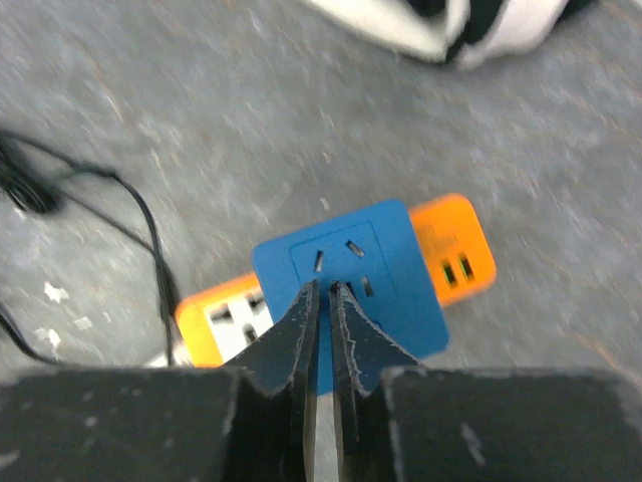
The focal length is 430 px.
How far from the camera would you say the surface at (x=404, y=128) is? around 249 mm
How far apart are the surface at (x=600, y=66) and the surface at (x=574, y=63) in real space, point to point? around 17 mm
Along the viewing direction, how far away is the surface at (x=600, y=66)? around 257 mm
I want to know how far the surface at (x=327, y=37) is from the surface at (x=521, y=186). around 142 mm
